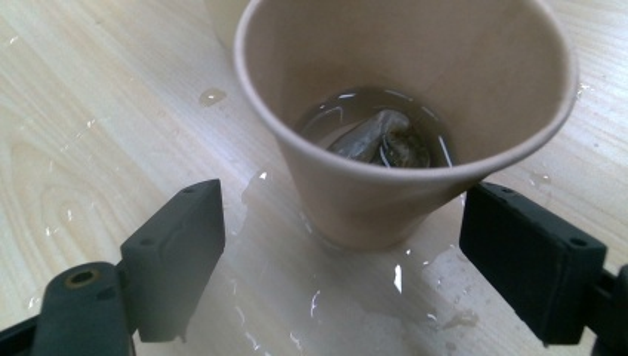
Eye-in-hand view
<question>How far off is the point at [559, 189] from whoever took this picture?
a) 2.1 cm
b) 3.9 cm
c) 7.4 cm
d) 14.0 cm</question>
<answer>d)</answer>
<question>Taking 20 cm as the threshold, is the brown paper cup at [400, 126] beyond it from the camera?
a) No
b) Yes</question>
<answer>a)</answer>
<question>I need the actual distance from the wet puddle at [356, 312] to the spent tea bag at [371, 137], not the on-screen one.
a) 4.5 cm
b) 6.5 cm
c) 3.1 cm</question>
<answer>b)</answer>
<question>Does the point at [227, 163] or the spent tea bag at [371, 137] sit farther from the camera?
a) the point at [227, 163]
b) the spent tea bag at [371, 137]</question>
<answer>a)</answer>
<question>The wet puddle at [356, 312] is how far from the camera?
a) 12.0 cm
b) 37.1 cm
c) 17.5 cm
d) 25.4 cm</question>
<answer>a)</answer>
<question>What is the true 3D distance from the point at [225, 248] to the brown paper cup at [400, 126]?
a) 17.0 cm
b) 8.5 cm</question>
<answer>b)</answer>
